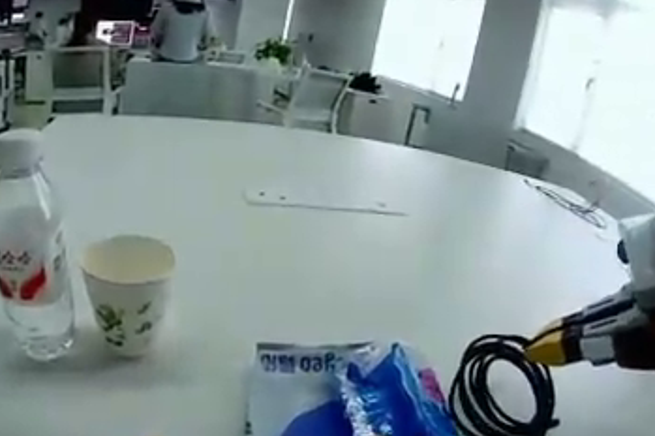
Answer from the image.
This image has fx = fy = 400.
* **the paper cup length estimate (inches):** 3.5
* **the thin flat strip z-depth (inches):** 25.8
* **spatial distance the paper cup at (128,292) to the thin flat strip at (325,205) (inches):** 17.9
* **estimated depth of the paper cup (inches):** 10.3
